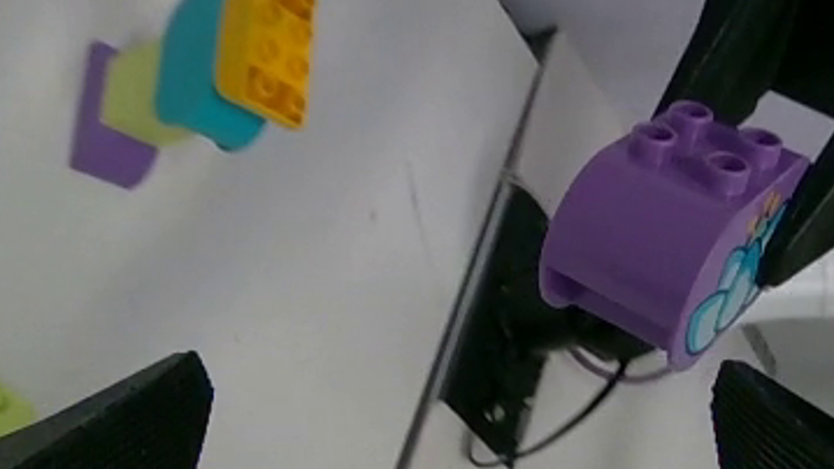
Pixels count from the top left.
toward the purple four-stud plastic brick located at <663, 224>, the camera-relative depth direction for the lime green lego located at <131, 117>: closer
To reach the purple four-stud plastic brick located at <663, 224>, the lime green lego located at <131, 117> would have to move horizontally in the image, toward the right.
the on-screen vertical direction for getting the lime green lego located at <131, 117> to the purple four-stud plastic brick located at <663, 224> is down
